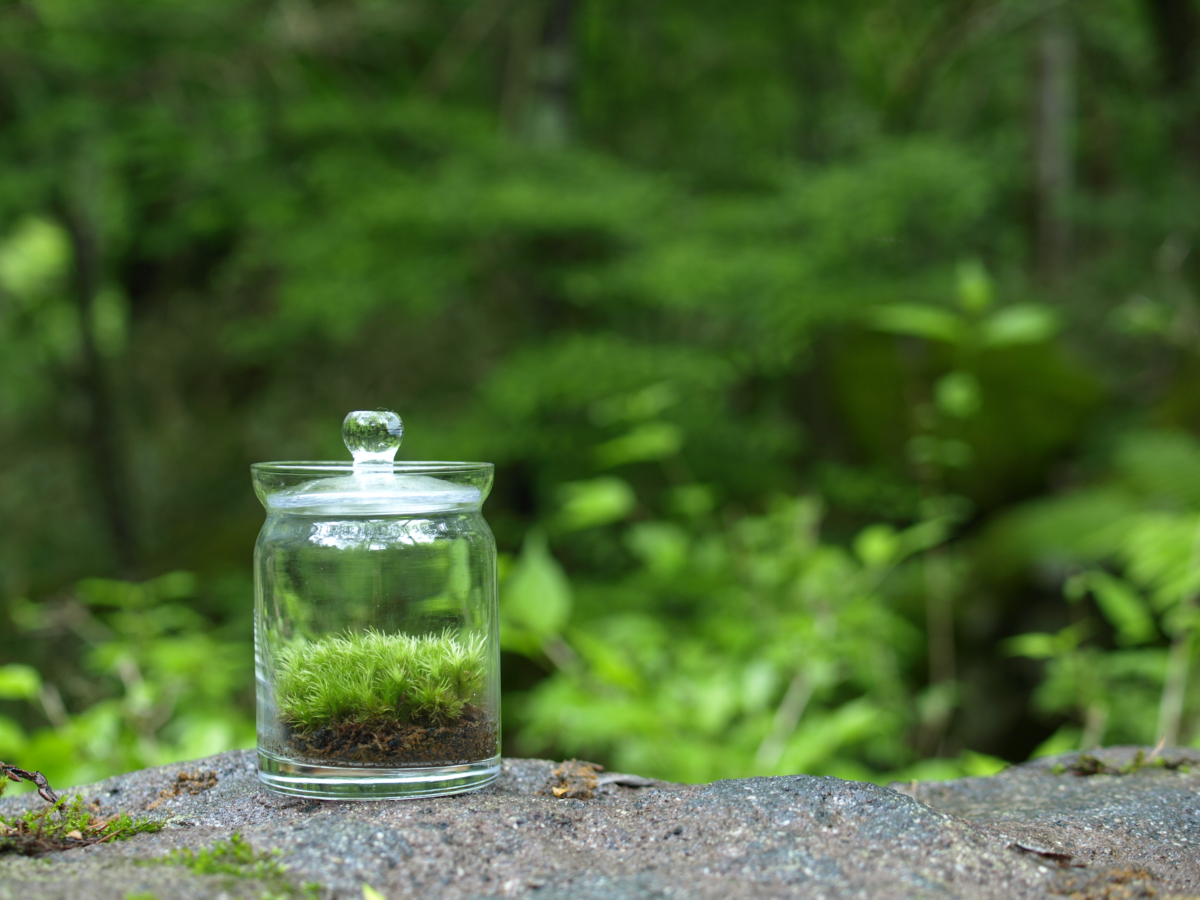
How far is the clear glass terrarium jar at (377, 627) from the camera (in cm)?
70.4
